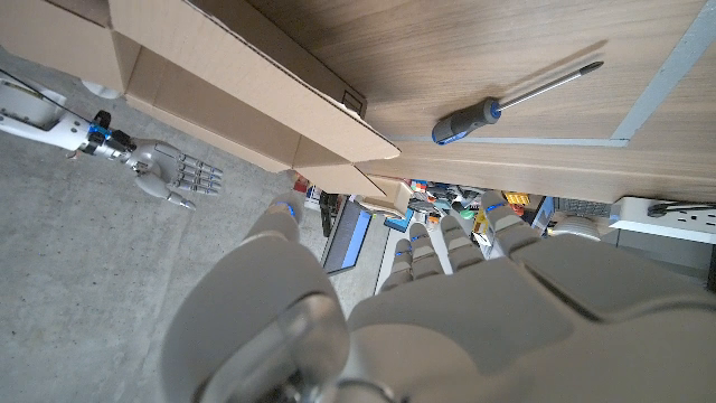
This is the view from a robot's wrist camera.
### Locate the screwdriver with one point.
(509, 106)

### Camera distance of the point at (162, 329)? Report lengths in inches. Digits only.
41.8

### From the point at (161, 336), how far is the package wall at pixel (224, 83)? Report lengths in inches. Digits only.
48.6

